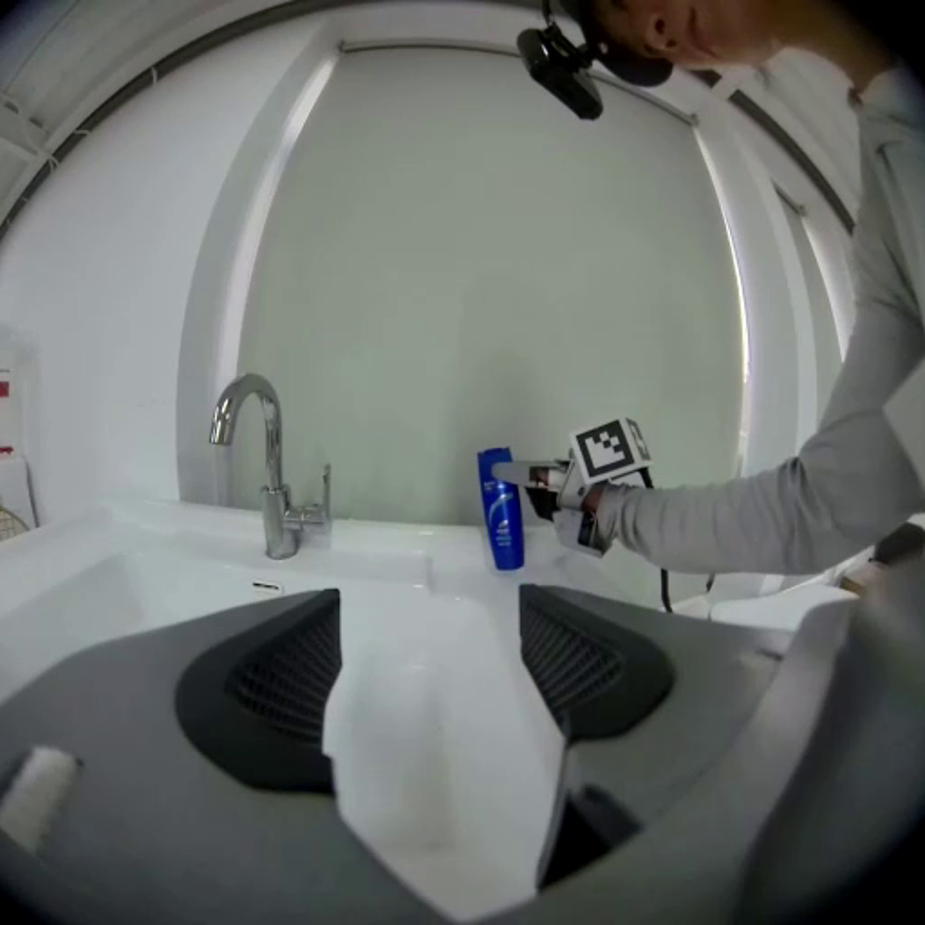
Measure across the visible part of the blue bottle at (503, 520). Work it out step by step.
Actual size: about 17.6 cm
Opposite edges: (495, 448), (509, 570)
Size in pixels = sqrt((509 - 495)^2 + (570 - 448)^2) = 123 px
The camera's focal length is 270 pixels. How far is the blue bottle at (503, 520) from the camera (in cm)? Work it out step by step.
Distance from the camera = focal length * actual size / size in pixels = 270 * 17.6 / 123 = 38.6 cm
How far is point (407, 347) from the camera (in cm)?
53.3
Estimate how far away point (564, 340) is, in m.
0.532
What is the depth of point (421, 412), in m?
0.549
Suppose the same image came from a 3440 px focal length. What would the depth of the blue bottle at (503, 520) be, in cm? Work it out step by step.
Distance from the camera = focal length * actual size / size in pixels = 3440 * 17.6 / 123 = 492.2 cm
